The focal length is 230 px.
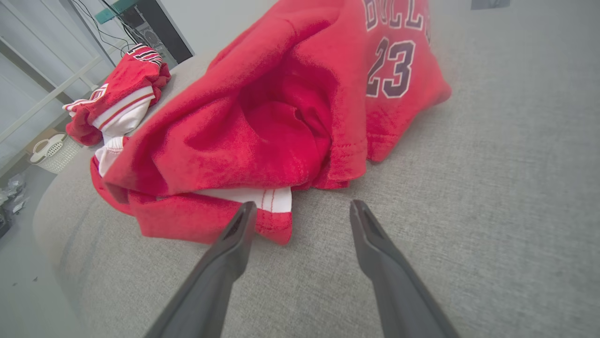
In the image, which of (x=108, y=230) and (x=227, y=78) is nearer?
(x=227, y=78)

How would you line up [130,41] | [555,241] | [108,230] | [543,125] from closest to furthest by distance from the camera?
[555,241] < [543,125] < [108,230] < [130,41]

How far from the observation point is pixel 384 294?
70 millimetres

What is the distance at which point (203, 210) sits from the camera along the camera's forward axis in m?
0.119

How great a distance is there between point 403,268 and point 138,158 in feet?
0.378

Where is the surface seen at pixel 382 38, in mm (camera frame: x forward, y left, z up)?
(130, -47, 73)

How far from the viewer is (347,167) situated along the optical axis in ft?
0.415

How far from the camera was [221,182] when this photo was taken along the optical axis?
107mm

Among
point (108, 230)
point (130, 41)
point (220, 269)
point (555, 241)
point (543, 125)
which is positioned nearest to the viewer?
point (220, 269)

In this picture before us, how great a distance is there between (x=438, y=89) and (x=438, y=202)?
0.068m

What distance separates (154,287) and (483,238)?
0.676ft

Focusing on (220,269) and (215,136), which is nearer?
(220,269)

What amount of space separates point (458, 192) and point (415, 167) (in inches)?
1.08

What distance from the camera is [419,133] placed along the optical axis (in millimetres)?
161

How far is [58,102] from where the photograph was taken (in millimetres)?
1646

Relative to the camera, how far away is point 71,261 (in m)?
0.221

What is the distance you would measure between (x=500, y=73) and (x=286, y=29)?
0.557 feet

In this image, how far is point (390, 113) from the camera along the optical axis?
140 mm

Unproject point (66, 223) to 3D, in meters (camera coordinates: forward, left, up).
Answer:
(0.264, 0.275, -0.065)

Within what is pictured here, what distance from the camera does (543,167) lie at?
0.122 meters

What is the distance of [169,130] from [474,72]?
219 millimetres

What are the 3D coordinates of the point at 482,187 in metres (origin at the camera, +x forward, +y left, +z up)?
(0.125, -0.100, -0.010)
